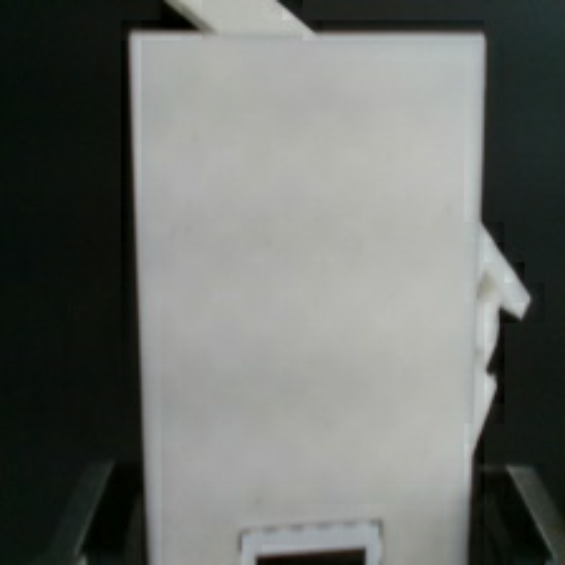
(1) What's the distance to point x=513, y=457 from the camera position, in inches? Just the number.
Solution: 9.3
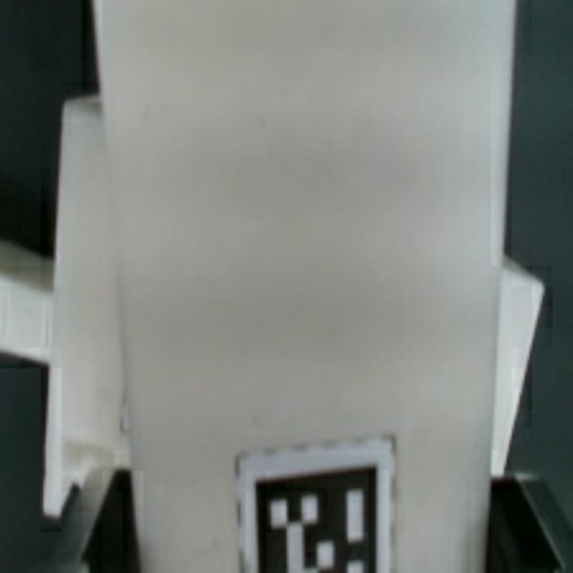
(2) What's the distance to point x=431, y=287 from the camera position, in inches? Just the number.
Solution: 2.6
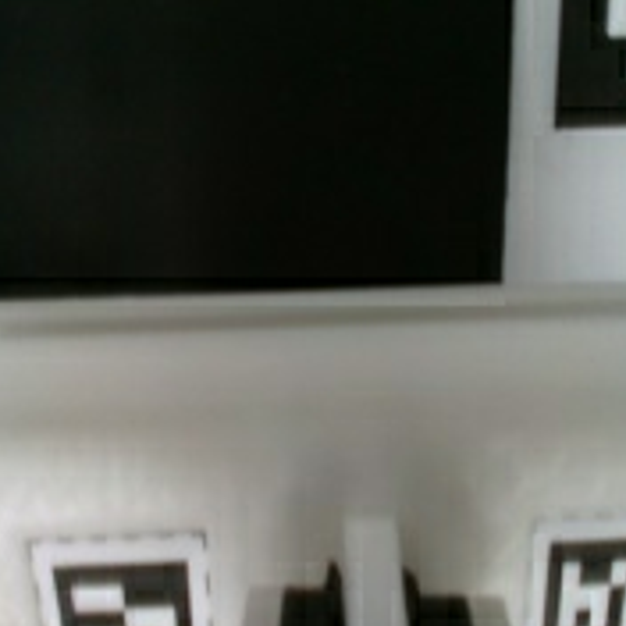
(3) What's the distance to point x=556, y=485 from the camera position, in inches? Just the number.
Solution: 3.4
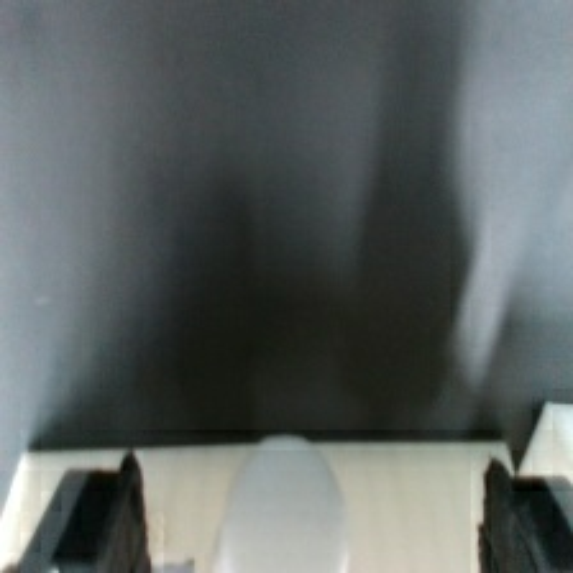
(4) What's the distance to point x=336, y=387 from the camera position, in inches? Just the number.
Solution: 3.7
